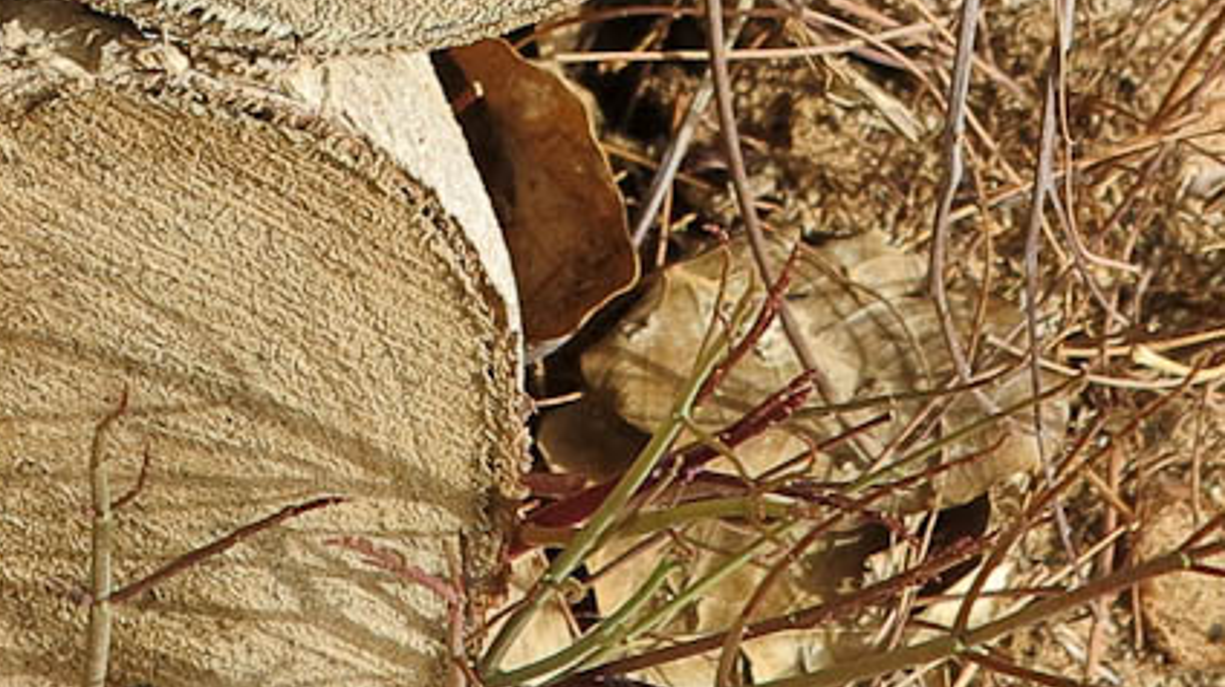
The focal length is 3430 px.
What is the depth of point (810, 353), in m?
0.503
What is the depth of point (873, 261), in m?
0.509
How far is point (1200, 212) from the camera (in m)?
0.529
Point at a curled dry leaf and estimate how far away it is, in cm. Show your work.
Position in the image: (778, 437)
Edge pixels: (593, 587), (940, 321)
Size in the image = sqrt((940 - 593)**2 + (587 - 321)**2) = 437 px
True size ~ 6.4 cm
Depth = focal length * true size / size in the image = 3430 * 6.4 / 437 = 50.2 cm
